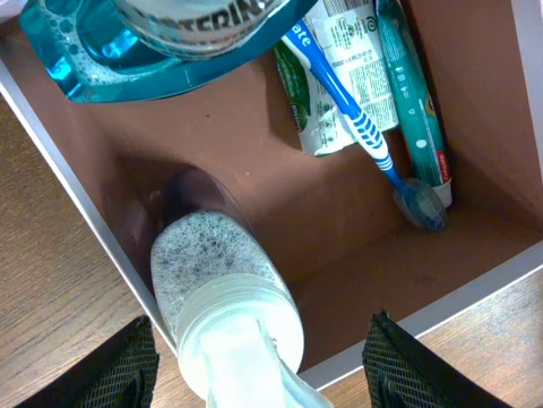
As seen in the photo, which lies farther from the camera: pixel [411, 202] or pixel [360, 349]?
Answer: pixel [411, 202]
which one closer to camera, pixel [324, 169] or pixel [364, 67]?
Answer: pixel [364, 67]
Relative to the camera, is pixel [432, 370] farther off than pixel [111, 280]?
Answer: no
Estimate the camera's range to pixel [536, 291]. In mm, please.
Answer: about 316mm
How far off is pixel [364, 67] from pixel [411, 202]? In mm, please.
Answer: about 89mm
